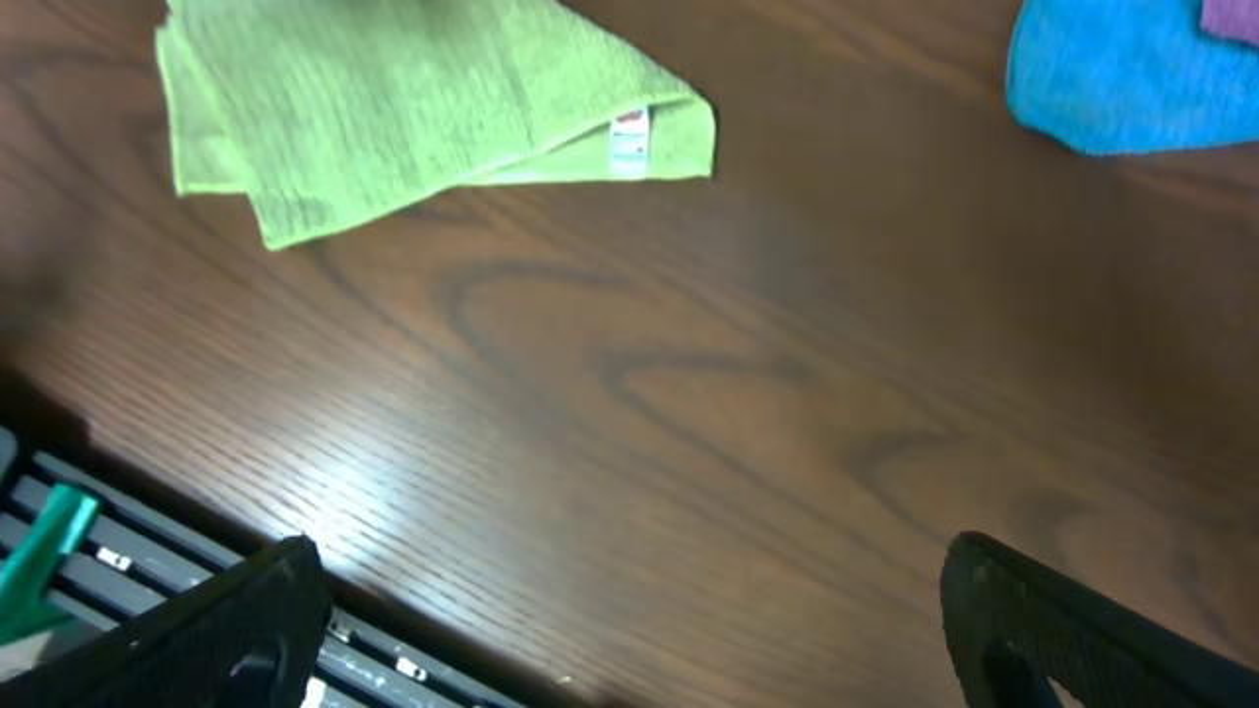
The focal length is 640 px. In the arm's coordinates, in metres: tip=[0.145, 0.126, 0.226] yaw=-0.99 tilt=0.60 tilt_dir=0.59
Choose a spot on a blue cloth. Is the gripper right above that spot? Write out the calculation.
Blue cloth: at (1126, 81)
Where the gripper would land: (629, 498)
Error right in the image ≈ 0.278 m
Error up in the image ≈ 0.228 m
Image right, in the arm's axes = (cos(yaw), sin(yaw)) = (cos(-0.99), sin(-0.99)) = (0.549, -0.836)
Image up, in the arm's axes = (-sin(yaw), cos(yaw)) = (0.836, 0.549)
Move = error right * image right + error up * image up = 0.278 * (0.549, -0.836) + 0.228 * (0.836, 0.549) = (0.343, -0.107) m
Target = tip + move = (0.145, 0.126) + (0.343, -0.107) = (0.488, 0.019) m
Distance to move = sqrt(0.343^2 + (-0.107)^2) = 0.359 m
Lined up (within 0.02 m)? 0.359 >= 0.02, so no
